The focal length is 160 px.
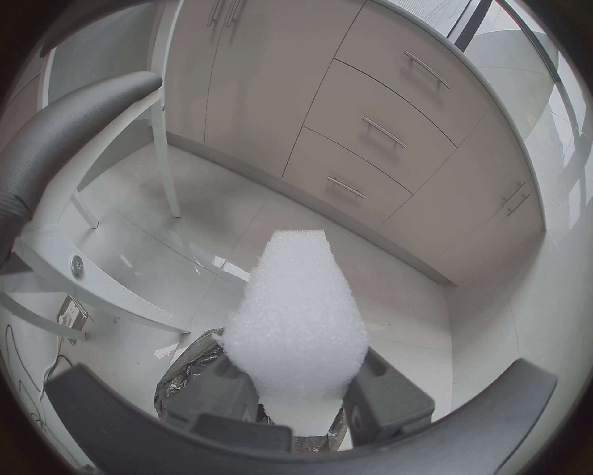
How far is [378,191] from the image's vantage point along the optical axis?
0.525 meters

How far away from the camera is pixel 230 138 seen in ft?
1.739

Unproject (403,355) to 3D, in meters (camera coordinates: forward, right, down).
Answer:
(0.479, 0.431, 0.467)

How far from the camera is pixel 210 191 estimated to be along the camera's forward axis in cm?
58.9

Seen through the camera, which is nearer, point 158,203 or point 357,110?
point 357,110

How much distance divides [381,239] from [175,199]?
87.6cm

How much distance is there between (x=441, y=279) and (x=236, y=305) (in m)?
1.193

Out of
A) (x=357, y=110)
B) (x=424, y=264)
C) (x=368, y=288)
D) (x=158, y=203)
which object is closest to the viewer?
(x=357, y=110)

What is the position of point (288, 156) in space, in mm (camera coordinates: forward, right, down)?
(535, -27, -292)

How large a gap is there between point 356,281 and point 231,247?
486 mm

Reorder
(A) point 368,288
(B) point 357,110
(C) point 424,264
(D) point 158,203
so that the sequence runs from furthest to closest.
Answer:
(C) point 424,264, (A) point 368,288, (D) point 158,203, (B) point 357,110

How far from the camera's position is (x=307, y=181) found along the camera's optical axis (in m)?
0.587

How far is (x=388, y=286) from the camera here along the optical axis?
2.151ft

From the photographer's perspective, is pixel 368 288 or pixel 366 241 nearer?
pixel 368 288

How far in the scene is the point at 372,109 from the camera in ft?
1.135

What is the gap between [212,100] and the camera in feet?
1.392

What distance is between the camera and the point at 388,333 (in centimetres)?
51.8

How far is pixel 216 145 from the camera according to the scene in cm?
56.3

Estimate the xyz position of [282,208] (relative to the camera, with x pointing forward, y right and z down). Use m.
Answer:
(0.681, -0.058, -0.127)

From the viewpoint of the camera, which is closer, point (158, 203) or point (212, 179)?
point (158, 203)

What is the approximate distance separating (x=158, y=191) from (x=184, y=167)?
186mm

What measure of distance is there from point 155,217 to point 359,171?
71.9 cm

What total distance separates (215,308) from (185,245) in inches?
8.55
